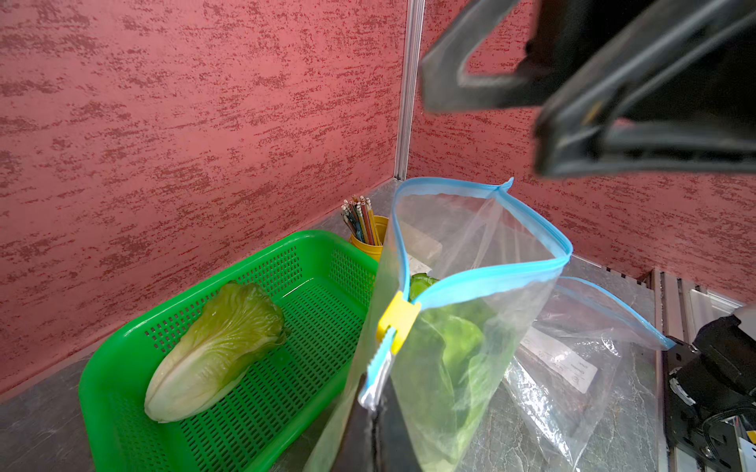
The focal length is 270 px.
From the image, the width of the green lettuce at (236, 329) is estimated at 94 millimetres.
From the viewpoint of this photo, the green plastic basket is 543 millimetres away.
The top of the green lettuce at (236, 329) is 65 millimetres above the table.
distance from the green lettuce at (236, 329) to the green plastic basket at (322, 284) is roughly 201 millimetres
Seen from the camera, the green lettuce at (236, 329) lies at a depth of 360 millimetres.
